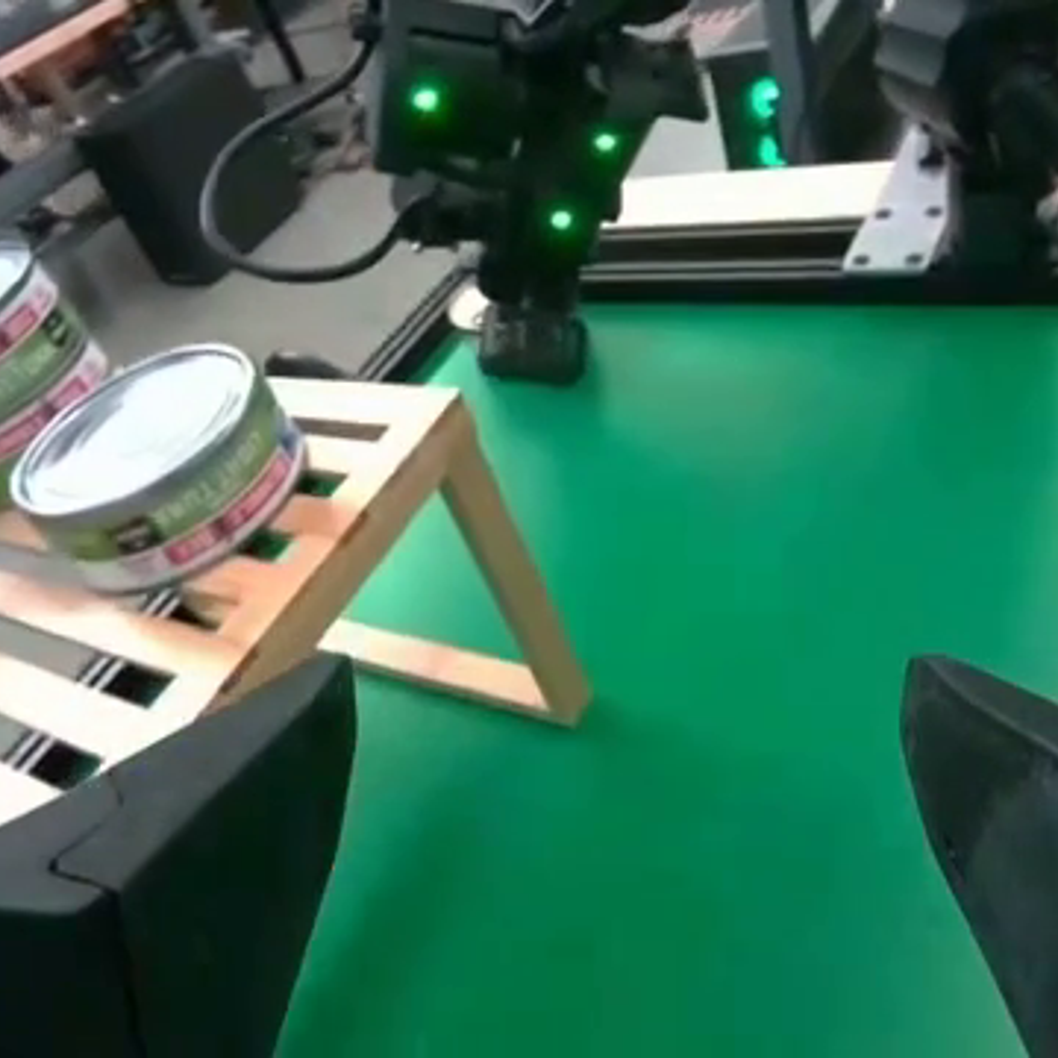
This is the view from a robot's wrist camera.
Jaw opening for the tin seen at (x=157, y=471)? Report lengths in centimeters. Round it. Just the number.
8
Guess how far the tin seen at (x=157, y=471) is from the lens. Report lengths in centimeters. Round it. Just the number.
27
